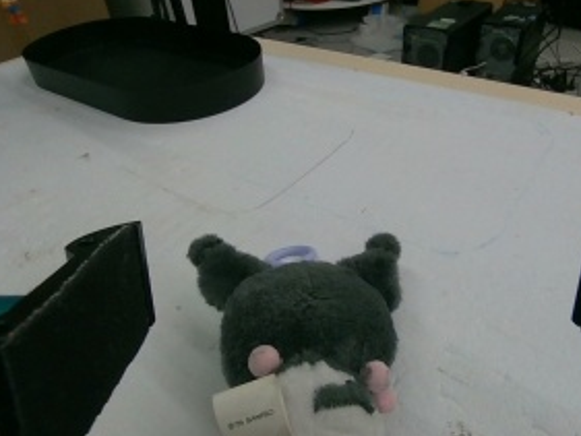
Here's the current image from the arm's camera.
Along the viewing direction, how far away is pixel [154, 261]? Somewhere near 25.0 centimeters.
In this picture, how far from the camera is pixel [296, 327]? About 14.4 centimeters.
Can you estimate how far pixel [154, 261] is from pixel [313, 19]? ~248.4 centimeters
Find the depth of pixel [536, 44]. About 157.7 centimeters from the camera.
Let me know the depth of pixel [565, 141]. Pixel [565, 141] sits about 30.4 centimeters away.
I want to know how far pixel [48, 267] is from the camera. 25.4 centimeters.
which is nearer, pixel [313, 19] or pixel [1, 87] Pixel [1, 87].
